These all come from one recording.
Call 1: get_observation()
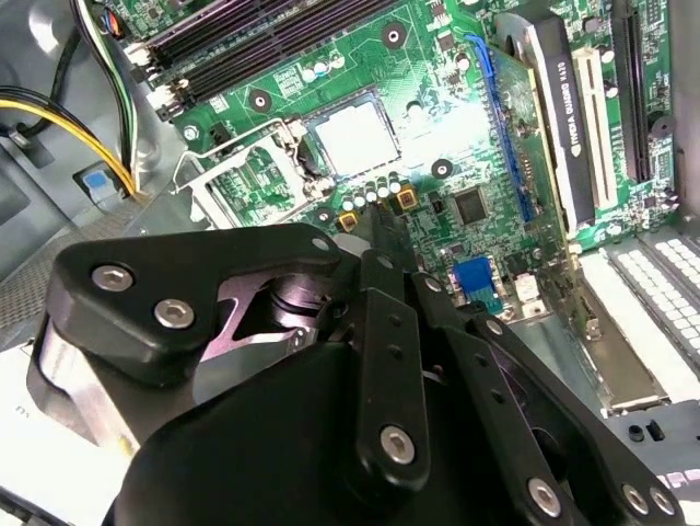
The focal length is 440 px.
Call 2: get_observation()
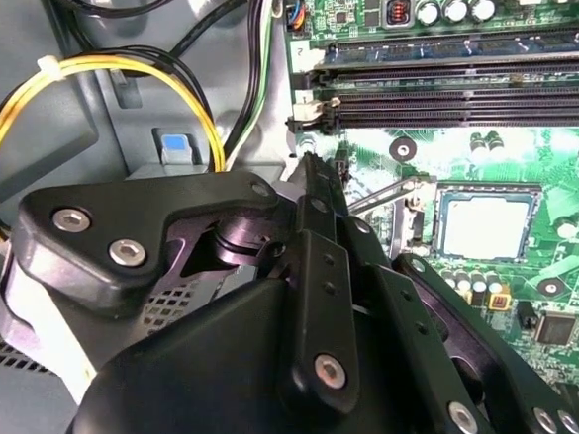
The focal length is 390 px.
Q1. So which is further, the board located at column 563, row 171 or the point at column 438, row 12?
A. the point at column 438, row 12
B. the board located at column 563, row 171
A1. B.

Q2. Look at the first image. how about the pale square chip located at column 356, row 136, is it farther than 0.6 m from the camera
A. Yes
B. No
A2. B.

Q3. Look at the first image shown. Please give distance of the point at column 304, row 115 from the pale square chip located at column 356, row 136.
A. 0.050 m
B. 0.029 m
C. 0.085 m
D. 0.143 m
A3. B.

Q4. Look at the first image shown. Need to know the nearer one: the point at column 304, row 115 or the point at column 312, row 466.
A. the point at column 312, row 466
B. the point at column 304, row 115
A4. A.

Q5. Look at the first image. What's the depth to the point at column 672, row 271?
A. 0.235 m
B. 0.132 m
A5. A.

